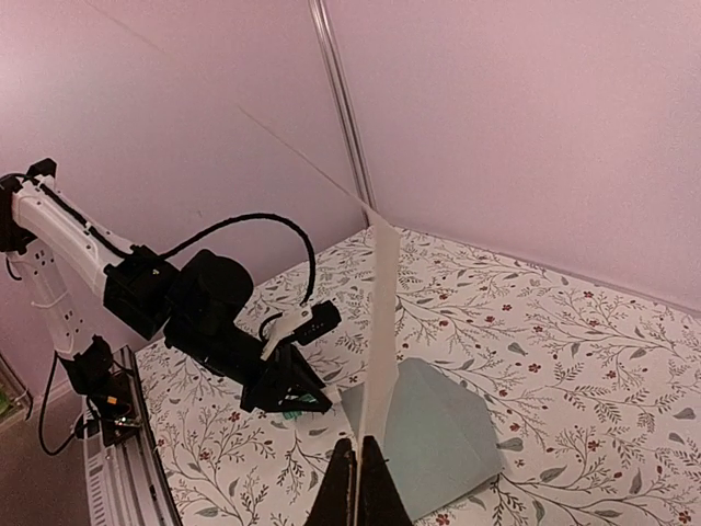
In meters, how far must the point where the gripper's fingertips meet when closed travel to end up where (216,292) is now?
0.27

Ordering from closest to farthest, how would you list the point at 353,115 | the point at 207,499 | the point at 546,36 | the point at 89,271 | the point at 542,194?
the point at 89,271 → the point at 207,499 → the point at 546,36 → the point at 542,194 → the point at 353,115

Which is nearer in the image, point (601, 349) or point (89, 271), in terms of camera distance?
point (89, 271)

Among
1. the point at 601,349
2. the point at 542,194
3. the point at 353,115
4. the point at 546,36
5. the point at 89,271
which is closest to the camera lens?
the point at 89,271

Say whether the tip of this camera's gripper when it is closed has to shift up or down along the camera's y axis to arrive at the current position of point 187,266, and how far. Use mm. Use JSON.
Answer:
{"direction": "up", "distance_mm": 46}

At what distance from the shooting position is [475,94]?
0.62m

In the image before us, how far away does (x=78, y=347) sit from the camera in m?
0.46

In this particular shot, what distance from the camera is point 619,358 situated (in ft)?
1.31

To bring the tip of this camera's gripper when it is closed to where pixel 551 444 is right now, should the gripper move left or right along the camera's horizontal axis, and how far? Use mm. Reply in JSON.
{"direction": "right", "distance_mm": 219}

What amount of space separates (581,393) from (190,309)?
0.46 meters

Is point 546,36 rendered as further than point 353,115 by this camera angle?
No

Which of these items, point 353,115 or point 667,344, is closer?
point 667,344

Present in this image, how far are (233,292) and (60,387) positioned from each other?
66.1cm

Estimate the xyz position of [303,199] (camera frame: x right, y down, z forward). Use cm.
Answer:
(-12.2, -15.5, 94.1)

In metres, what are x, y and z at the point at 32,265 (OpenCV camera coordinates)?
(-0.444, 0.007, 0.387)

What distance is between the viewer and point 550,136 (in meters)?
0.54

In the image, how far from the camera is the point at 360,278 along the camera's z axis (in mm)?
771

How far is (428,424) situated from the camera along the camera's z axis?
41.6 centimetres

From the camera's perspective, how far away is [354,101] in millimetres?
901

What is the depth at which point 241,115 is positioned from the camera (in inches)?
31.01

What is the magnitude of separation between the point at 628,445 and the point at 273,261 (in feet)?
2.71

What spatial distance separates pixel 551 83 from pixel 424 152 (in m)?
0.34

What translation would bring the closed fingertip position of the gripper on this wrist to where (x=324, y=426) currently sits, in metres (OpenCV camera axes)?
(-0.036, 0.163, 0.358)

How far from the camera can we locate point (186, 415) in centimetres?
51.4

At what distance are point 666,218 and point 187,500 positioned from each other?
2.540 ft

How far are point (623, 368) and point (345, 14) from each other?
90.4cm

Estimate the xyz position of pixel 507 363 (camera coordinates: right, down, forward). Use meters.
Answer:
(0.212, 0.139, 0.466)
